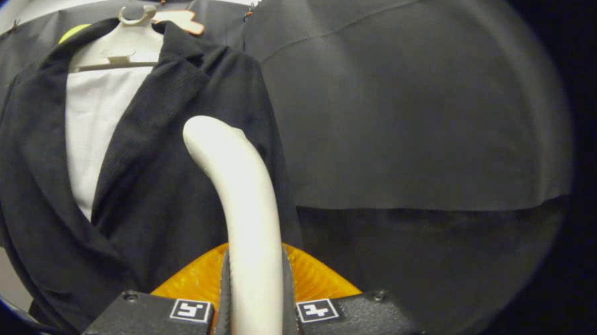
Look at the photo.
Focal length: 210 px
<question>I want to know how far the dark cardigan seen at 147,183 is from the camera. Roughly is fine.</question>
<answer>I'd say 16 cm.</answer>
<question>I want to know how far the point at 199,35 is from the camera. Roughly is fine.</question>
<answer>I'd say 54 cm.</answer>
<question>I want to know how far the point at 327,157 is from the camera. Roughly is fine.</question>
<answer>I'd say 37 cm.</answer>
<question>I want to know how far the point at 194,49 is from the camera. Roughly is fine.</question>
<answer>I'd say 19 cm.</answer>
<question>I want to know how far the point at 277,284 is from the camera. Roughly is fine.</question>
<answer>I'd say 9 cm.</answer>
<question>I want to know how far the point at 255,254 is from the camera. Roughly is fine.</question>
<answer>I'd say 10 cm.</answer>
